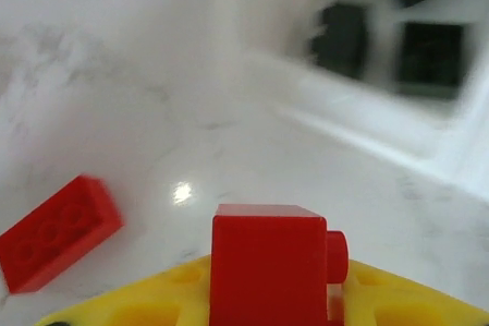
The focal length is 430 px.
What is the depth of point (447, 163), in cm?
17.0
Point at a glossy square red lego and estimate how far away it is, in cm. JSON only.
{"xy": [77, 216], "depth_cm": 22.5}
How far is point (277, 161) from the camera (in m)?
0.226
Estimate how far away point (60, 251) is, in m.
0.222
